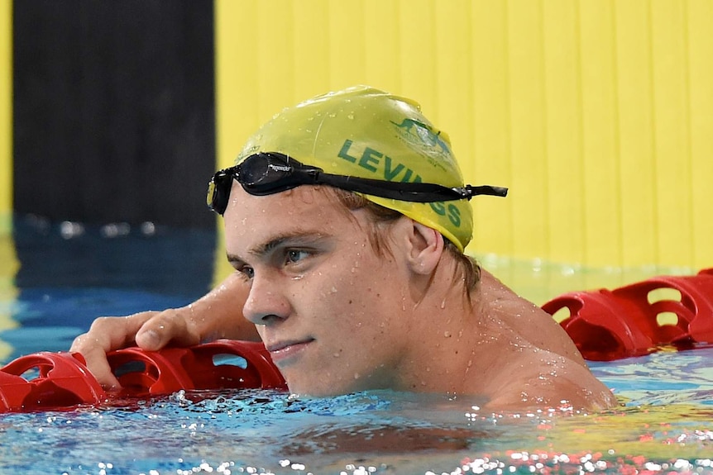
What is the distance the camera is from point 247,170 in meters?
4.62

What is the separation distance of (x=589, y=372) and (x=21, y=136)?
18414mm

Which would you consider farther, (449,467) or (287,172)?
(287,172)

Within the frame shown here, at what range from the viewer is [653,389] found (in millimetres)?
5902

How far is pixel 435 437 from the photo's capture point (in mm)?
3990

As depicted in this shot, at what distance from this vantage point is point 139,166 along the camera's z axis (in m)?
21.0

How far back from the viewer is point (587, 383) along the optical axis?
4598 mm

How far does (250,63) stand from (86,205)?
3691 millimetres

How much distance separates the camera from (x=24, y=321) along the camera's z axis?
991 centimetres

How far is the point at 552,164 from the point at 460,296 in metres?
10.2

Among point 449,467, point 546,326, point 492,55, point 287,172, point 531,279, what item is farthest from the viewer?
point 492,55

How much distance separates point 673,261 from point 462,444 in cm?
1008

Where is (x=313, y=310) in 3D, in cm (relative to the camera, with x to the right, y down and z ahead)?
(-8, 14, 446)

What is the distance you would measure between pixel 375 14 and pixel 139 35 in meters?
4.64

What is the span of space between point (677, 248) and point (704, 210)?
345 mm

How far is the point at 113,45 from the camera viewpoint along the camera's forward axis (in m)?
21.5

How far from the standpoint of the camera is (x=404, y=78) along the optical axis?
54.9 feet

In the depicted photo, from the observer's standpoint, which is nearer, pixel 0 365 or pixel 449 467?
pixel 449 467

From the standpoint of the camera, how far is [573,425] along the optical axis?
13.4 ft

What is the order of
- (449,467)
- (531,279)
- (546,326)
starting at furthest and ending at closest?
(531,279) > (546,326) > (449,467)

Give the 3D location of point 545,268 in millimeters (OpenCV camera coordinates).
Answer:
(1199, 194, 14562)

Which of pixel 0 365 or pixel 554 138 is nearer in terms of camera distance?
pixel 0 365

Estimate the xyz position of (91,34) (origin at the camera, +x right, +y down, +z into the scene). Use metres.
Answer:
(-2.52, -1.93, 21.78)
